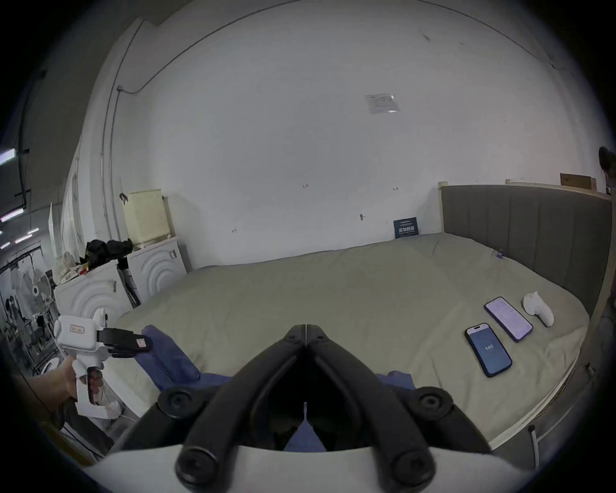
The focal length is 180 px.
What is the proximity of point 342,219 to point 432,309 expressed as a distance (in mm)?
897

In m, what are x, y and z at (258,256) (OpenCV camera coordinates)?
(-0.389, 0.074, 1.403)

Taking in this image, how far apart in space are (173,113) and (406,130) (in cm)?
209.1

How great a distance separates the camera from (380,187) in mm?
1133

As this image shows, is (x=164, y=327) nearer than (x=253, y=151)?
Yes

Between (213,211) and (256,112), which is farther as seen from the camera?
(213,211)

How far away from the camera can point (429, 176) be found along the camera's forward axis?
1.042 m

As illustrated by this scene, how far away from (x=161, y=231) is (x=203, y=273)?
635 millimetres

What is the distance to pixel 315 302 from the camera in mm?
617

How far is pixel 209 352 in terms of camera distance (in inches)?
16.80

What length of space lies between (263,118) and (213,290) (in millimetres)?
1223

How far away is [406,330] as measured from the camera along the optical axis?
0.384 meters

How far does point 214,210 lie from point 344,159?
1091 millimetres

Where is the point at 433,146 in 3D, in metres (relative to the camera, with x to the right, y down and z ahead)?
(0.900, -0.718, 0.973)

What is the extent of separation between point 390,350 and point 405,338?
0.168 feet

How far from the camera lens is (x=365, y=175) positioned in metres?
1.127

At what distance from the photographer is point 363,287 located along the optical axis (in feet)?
2.123

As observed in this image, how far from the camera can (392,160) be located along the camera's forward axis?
3.501 ft

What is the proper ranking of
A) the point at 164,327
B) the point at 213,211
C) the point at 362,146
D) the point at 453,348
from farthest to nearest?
the point at 213,211, the point at 362,146, the point at 164,327, the point at 453,348

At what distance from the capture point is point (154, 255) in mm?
1120

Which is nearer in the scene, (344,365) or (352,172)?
(344,365)

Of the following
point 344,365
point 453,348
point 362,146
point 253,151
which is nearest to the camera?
point 344,365

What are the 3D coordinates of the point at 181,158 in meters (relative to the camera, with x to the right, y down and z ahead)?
(-1.157, -0.808, 1.283)
